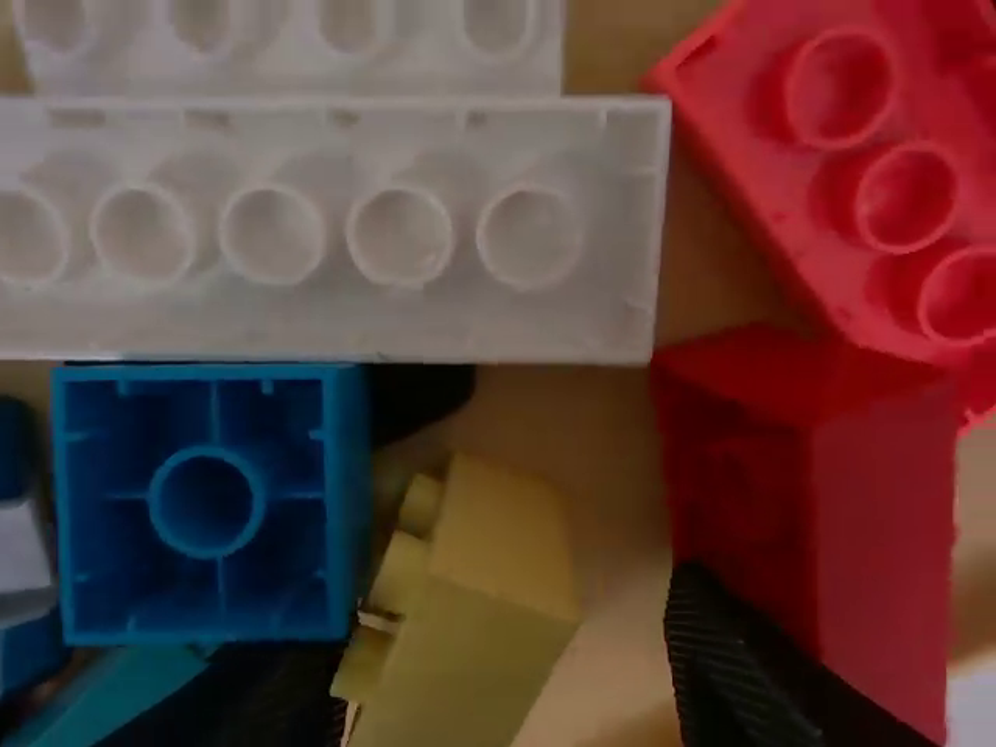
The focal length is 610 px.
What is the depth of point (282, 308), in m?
0.075
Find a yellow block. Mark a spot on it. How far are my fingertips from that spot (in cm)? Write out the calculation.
Where the fingertips would meet: at (514, 599), depth ≈ 9.5 cm
Yellow block: at (481, 609), depth ≈ 6.9 cm
Ahead = object depth - fingertip depth = 6.9 - 9.5 = -2.6 cm
Right of the fingertips ≈ -0.4 cm
Down from the fingertips ≈ -0.8 cm
Total distance = √(ahead² + right² + down²) = √((-2.6)² + (-0.4)² + (-0.8)²) = 2.7 cm
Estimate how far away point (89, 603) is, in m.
0.069
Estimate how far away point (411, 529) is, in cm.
8.3
